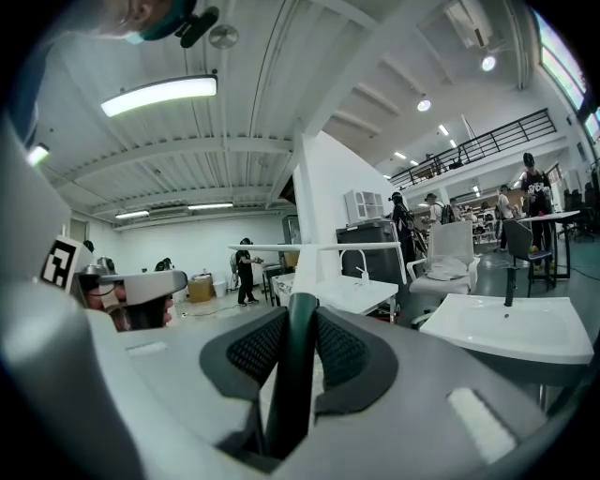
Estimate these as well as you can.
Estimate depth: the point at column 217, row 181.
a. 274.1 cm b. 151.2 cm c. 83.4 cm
a
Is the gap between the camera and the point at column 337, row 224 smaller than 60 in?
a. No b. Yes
a
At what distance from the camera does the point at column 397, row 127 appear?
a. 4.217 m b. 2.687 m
a
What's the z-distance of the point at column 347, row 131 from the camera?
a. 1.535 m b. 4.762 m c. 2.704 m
b
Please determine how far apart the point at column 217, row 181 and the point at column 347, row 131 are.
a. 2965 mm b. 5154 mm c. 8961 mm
b
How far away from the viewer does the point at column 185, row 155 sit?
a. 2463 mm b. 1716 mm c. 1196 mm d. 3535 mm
b
